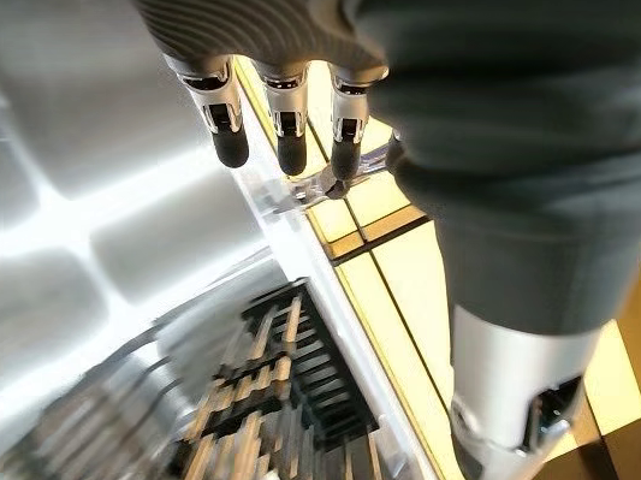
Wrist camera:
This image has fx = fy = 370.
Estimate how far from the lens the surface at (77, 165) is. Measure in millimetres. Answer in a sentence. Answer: The camera sees the surface at (77, 165) at a depth of 417 mm.
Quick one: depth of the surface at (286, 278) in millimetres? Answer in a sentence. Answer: The camera's distance to the surface at (286, 278) comes out to 458 mm.
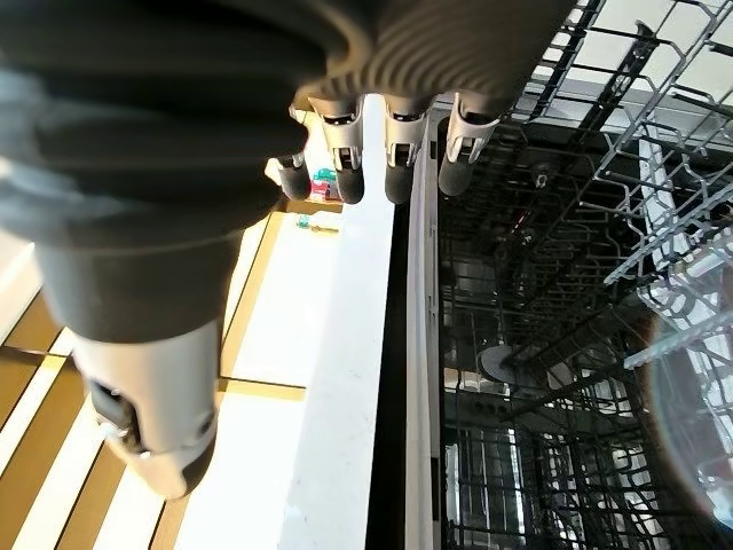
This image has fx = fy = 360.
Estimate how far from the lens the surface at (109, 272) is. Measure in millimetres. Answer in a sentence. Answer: The camera sees the surface at (109, 272) at a depth of 54 mm.
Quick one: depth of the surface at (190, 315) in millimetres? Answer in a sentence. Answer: The camera's distance to the surface at (190, 315) comes out to 65 mm.
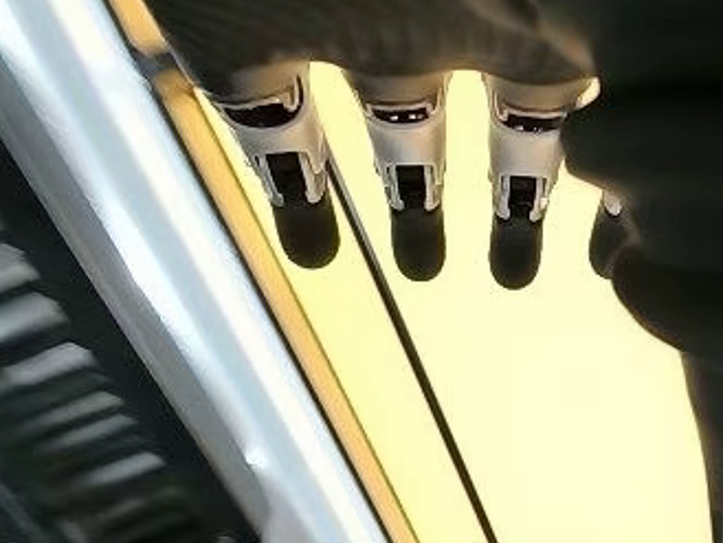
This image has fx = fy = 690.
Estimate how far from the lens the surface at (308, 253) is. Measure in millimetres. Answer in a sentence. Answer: The camera sees the surface at (308, 253) at a depth of 179 mm.
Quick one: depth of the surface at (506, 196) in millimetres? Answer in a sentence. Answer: The camera's distance to the surface at (506, 196) comes out to 162 mm.
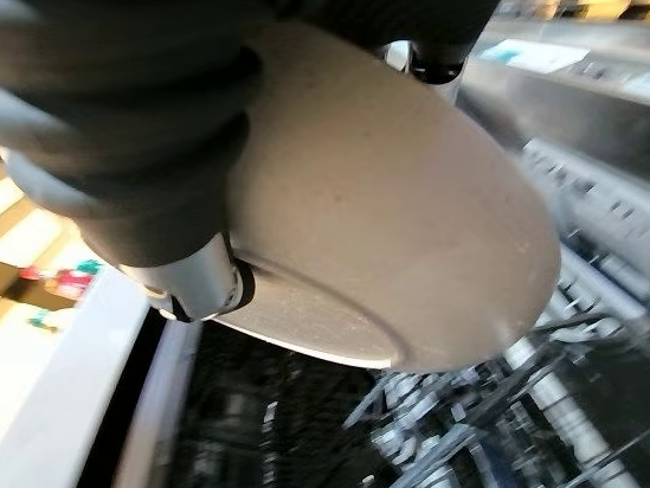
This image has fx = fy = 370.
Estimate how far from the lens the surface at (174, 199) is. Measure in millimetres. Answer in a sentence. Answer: The camera sees the surface at (174, 199) at a depth of 62 mm.
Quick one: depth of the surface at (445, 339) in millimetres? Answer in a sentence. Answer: The camera's distance to the surface at (445, 339) comes out to 114 mm.
